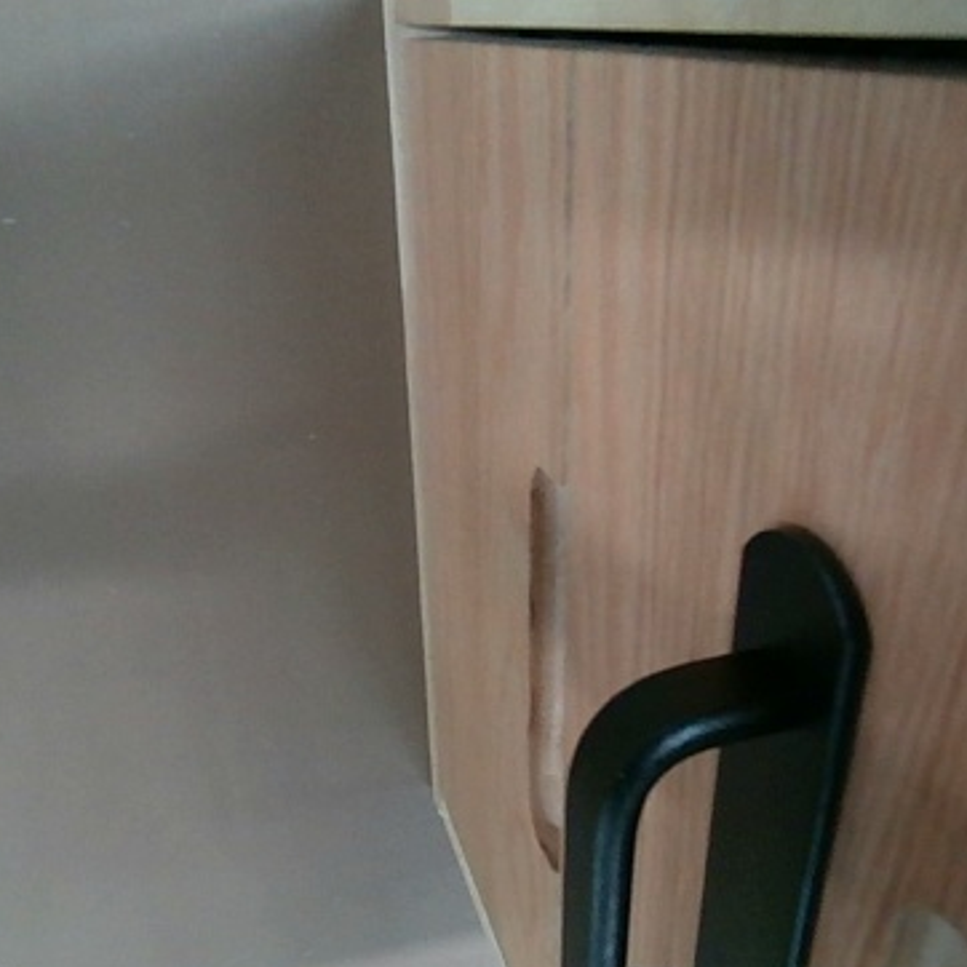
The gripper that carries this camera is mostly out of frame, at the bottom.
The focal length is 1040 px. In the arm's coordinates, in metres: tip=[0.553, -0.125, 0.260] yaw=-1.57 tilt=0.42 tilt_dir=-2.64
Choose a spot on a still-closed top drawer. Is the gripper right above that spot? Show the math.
Still-closed top drawer: pixel (813, 436)
Where the gripper would land: (205, 407)
Error right in the picture ≈ 0.072 m
Error up in the picture ≈ 0.077 m (measured in the arm's xy plane; from this camera angle, the point appears below the landing spot)
Picture right, in the arm's axes = (cos(yaw), sin(yaw)) = (cos(-1.57), sin(-1.57)) = (0.001, -1.000)
Picture up, in the arm's axes = (-sin(yaw), cos(yaw)) = (1.000, 0.001)
Move = error right * picture right + error up * picture up = 0.072 * (0.001, -1.000) + 0.077 * (1.000, 0.001) = (0.077, -0.072) m
Target = tip + move = (0.553, -0.125) + (0.077, -0.072) = (0.630, -0.197) m
Distance to move = sqrt(0.077^2 + (-0.072)^2) = 0.105 m
Lined up (within 0.02 m)? 0.105 >= 0.02, so no
